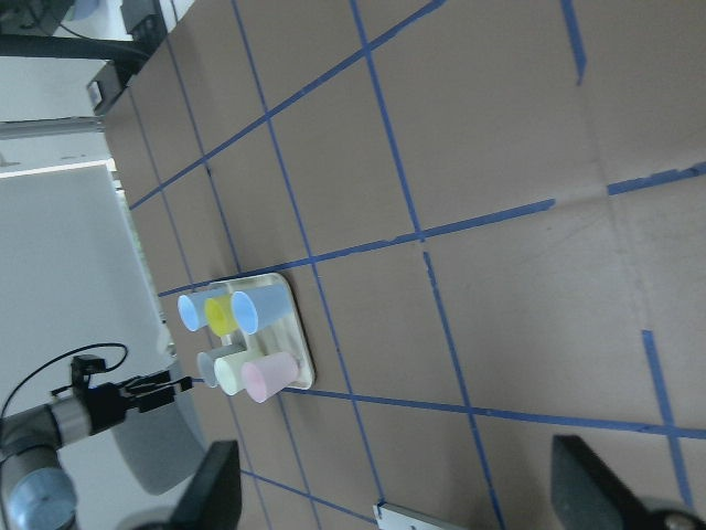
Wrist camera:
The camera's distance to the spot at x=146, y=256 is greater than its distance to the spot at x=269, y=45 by 59.2 cm.
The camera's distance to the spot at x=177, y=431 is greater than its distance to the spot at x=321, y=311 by 108.0 cm.
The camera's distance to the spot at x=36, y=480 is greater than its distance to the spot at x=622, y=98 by 21.9 cm.
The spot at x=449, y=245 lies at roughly 62.6 cm from the camera.
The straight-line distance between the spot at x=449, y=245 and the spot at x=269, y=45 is 41.6 cm.
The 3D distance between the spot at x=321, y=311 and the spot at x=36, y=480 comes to 45.4 cm.
